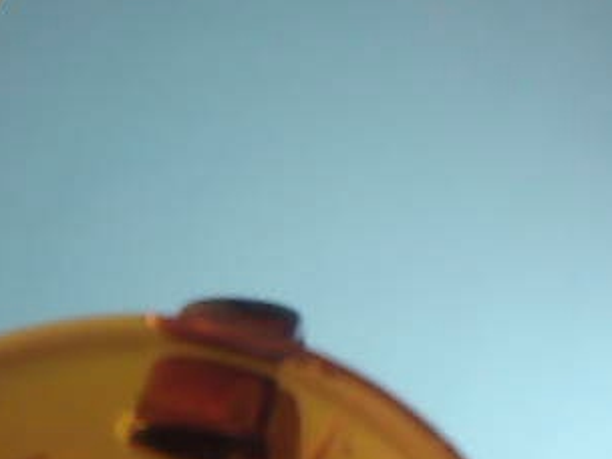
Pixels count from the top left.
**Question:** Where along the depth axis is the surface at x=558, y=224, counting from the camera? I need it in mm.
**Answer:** 899 millimeters

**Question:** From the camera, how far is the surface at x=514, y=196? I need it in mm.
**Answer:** 901 millimeters

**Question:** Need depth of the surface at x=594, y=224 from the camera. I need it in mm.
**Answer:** 907 millimeters

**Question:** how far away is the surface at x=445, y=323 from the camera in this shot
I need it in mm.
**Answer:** 834 millimeters

